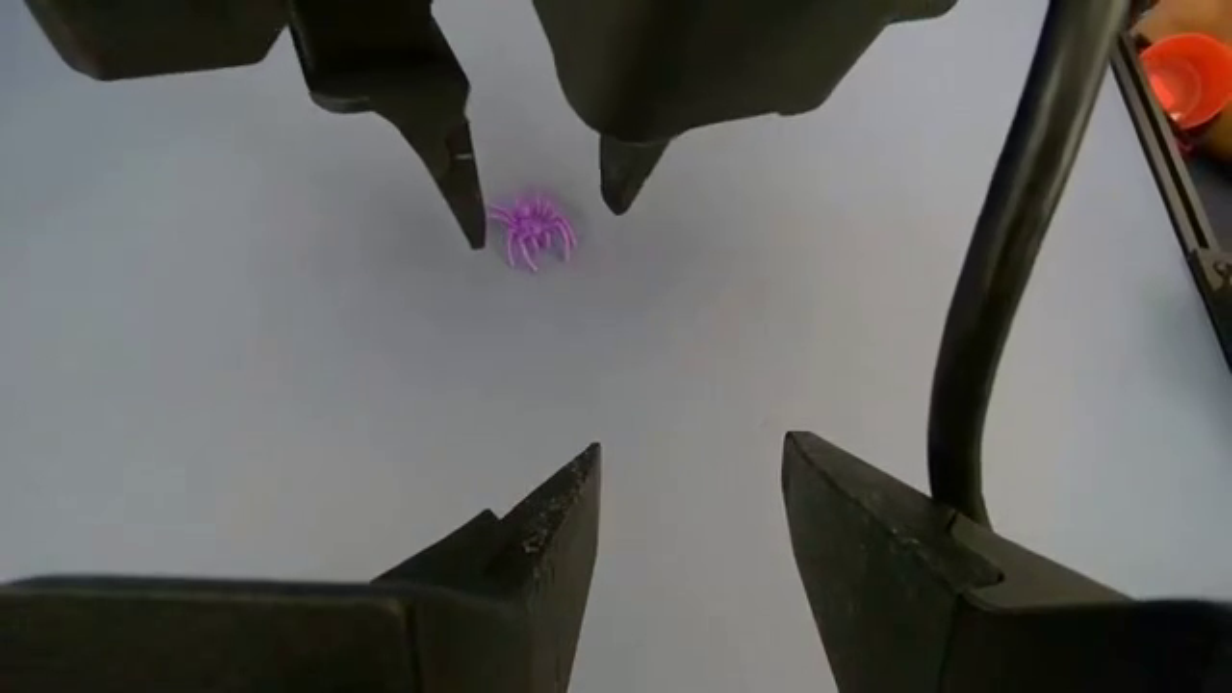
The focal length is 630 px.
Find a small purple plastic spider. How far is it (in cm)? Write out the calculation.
Location: (536, 228)
Edges: (507, 241), (566, 221)
Span in the image = √((566 - 507)² + (241 - 221)²) = 62 px
Physical span ≈ 2.1 cm
Depth = focal length × physical span / span in the image = 630 × 2.1 / 62 = 21.3 cm
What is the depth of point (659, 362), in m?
0.201
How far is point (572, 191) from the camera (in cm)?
21.9
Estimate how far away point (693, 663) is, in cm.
16.8
